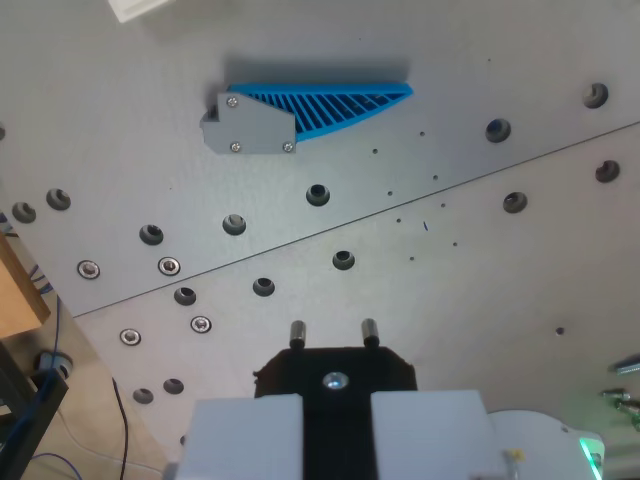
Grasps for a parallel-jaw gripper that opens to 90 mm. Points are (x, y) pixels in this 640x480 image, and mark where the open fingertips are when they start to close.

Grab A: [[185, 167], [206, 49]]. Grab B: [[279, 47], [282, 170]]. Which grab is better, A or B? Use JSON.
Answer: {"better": "B", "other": "slips"}

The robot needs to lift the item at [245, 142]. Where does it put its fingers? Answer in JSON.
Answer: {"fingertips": [[305, 65], [306, 154]]}

